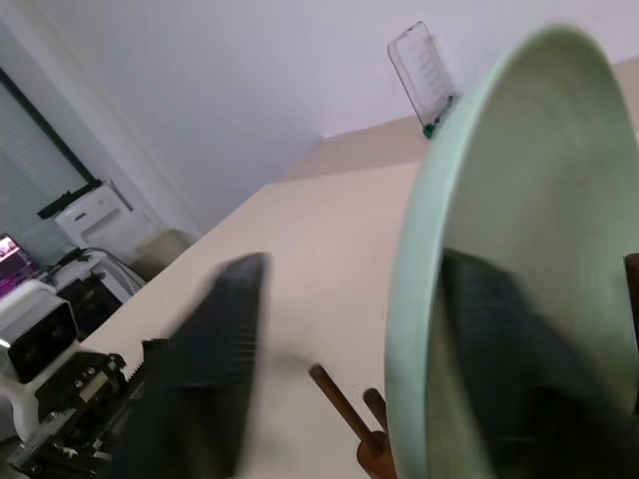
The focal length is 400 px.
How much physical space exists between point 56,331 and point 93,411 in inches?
2.24

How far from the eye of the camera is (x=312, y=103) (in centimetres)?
88.4

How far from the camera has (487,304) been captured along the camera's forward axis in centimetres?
7.2

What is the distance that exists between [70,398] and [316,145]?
2.616 ft

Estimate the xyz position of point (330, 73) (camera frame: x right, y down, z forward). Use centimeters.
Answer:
(3.2, -34.1, 80.6)

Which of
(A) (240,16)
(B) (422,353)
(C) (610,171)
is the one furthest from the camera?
(A) (240,16)

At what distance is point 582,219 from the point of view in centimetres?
16.8

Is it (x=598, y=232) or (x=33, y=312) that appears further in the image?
(x=33, y=312)

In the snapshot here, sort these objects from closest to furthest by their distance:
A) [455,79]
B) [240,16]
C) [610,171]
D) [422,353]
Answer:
[422,353]
[610,171]
[455,79]
[240,16]

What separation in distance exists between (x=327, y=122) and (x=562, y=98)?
784 millimetres

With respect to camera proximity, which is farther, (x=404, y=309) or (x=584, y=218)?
(x=584, y=218)

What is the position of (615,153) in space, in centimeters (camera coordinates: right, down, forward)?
(12.5, -3.6, 16.3)

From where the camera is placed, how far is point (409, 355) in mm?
77

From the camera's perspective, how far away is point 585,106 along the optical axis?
15.0 cm

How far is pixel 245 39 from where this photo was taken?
87.3 cm

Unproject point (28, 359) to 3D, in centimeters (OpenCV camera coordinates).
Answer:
(-16.2, 6.8, 22.0)

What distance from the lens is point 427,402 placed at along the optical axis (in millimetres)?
76

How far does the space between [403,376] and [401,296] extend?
0.016m

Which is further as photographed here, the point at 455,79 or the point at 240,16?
the point at 240,16

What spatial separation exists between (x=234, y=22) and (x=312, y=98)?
236 mm

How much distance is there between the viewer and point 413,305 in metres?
0.078

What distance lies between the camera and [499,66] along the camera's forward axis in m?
0.098
